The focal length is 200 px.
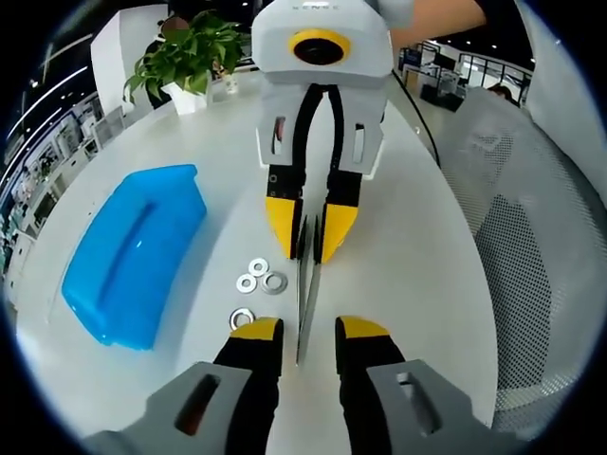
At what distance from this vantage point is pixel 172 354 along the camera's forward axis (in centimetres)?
10.0

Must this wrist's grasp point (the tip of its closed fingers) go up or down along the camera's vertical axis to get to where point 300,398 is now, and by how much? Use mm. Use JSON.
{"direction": "down", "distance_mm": 45}

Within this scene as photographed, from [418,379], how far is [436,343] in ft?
0.289

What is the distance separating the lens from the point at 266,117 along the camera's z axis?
11.8cm

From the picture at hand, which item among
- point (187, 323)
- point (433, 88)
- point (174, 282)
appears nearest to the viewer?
point (187, 323)

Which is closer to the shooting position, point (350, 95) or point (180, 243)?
point (350, 95)

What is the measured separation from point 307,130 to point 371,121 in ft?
0.143

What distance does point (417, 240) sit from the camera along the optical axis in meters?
0.162

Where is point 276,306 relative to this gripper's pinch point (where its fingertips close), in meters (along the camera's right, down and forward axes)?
(-0.025, -0.005, 0.014)

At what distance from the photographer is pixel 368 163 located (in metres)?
0.117

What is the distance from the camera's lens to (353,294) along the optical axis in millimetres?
134

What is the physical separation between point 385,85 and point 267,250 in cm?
14.9

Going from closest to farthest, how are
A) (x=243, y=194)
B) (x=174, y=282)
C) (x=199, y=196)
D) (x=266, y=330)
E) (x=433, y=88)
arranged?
(x=266, y=330), (x=174, y=282), (x=199, y=196), (x=243, y=194), (x=433, y=88)

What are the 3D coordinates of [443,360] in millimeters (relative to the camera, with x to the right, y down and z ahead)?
(97, 94, 94)

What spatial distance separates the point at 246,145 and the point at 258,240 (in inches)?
7.31

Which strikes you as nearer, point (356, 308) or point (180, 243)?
point (356, 308)

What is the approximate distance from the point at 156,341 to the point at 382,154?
33.0 cm

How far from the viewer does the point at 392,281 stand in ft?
0.456

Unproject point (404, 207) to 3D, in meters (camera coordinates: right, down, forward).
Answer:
(0.100, -0.022, 0.188)

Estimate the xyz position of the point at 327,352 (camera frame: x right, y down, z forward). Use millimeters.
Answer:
(13, 78, 109)

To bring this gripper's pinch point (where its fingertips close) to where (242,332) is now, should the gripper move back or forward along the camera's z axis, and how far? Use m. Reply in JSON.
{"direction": "back", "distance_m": 0.030}

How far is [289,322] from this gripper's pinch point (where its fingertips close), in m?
0.017

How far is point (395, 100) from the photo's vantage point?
314.4 centimetres

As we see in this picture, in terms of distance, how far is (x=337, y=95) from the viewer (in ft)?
0.358

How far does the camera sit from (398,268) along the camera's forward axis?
0.145 meters

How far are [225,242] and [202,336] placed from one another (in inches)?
3.31

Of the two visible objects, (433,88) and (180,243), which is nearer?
(180,243)
